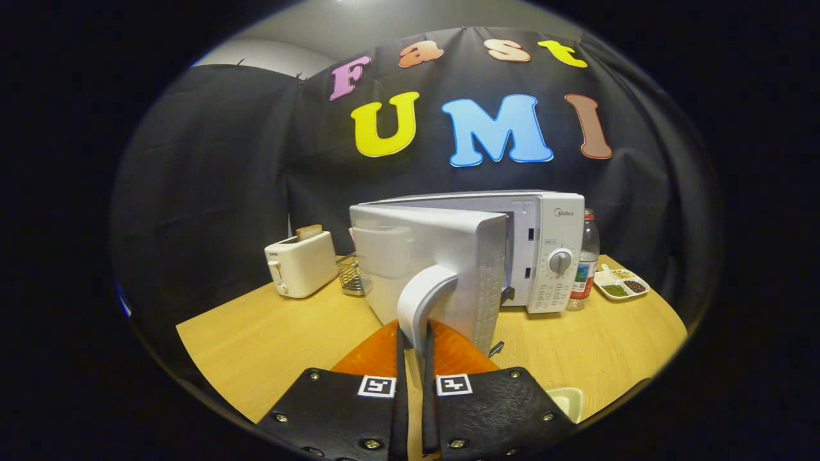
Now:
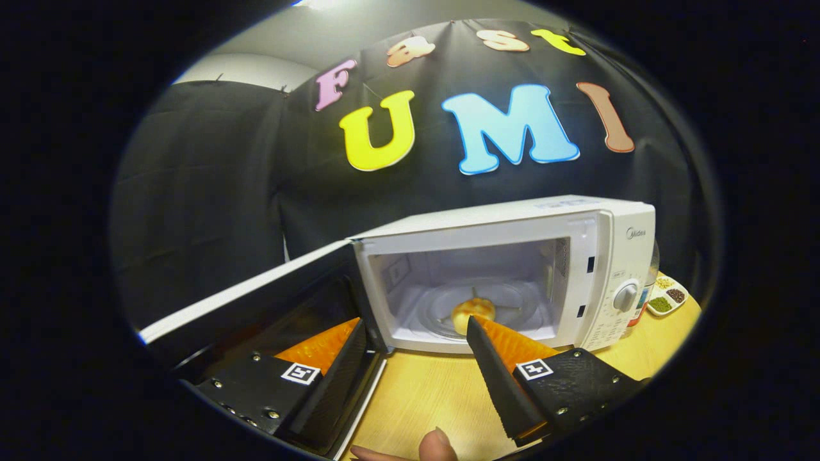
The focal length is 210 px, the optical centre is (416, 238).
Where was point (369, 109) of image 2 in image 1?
[378, 104]
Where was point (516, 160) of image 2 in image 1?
[497, 158]
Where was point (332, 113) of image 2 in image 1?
[344, 104]
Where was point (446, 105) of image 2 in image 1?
[445, 107]
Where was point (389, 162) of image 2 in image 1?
[391, 152]
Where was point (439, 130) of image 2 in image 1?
[437, 128]
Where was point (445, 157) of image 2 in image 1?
[439, 151]
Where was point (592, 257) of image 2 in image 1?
[531, 229]
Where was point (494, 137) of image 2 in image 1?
[481, 138]
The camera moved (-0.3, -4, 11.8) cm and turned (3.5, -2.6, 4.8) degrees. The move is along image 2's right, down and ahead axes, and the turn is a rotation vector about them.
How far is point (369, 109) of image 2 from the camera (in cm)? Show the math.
Match in image 1: (378, 104)
Lens distortion: too large to triangulate
Depth by eye ≈ 60.4 cm
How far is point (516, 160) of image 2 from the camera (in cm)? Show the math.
Match in image 1: (497, 158)
Lens distortion: too large to triangulate
Depth by eye ≈ 46.2 cm
